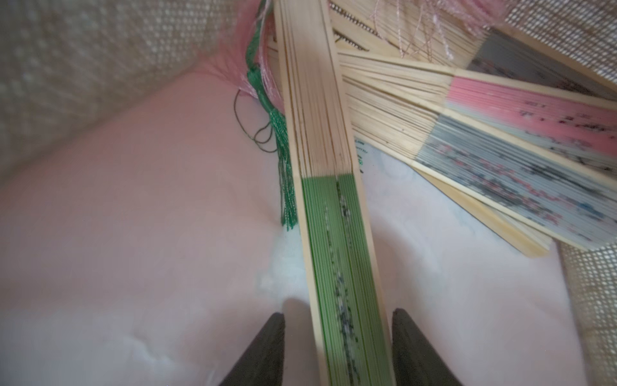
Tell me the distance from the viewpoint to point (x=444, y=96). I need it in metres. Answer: Estimated at 0.127 metres.
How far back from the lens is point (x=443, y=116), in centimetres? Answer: Somewhere near 13.0 centimetres.
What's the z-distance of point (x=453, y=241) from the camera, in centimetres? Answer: Roughly 14.4 centimetres.
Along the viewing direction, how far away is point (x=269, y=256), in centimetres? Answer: Around 11.4 centimetres.
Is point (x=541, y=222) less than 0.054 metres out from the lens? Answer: no
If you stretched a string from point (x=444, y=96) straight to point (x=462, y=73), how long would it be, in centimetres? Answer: They're about 1.3 centimetres apart.
